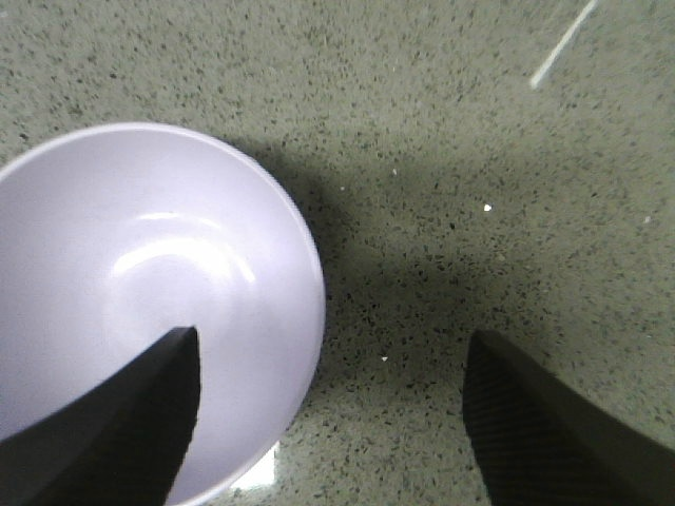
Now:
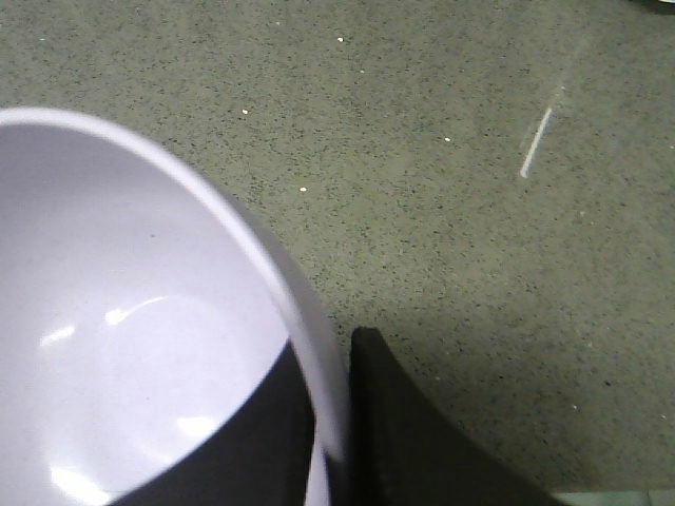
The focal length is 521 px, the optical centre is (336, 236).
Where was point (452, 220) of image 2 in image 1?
[523, 284]
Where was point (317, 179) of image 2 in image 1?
hidden
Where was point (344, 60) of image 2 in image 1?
out of view
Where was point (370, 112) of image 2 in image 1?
[365, 58]
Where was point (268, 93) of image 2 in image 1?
[165, 17]
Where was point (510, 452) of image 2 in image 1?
out of view
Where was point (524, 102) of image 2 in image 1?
[638, 36]
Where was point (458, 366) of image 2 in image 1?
out of view
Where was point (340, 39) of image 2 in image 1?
out of view
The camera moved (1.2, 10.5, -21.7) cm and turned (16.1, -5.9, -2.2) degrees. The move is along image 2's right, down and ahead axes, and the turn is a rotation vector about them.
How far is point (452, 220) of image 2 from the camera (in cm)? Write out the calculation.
Match in image 1: (523, 284)
Lens distortion: small
Without the rotation = (523, 284) rotated by (-16.1, 5.9, 2.2) degrees = (598, 455)
Disparity in y = 455 - 220 = 235 px
Pixels from centre = 455 - 236 = 219 px
Depth = (focal length * move down - pixels from centre * move ahead) / disparity = (521 * 10.5 - 219 * (-21.7)) / 235 = (5470.5 - (-4752.3)) / 235 = 10222.8 / 235 = 43.5 cm
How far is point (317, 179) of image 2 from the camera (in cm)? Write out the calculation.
Match in image 1: hidden, so can't triangulate
Estimated depth ~ 45.8 cm
